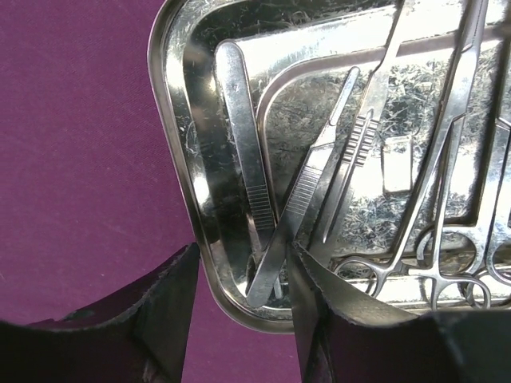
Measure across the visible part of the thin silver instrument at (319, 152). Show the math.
Real size ≈ 12.4 cm
Edge pixels: (253, 306), (356, 67)
Apparent size = √((356 − 253)² + (306 − 67)²) = 260 px
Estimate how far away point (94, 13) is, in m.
0.123
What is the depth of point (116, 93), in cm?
13.4
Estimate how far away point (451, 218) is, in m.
0.137
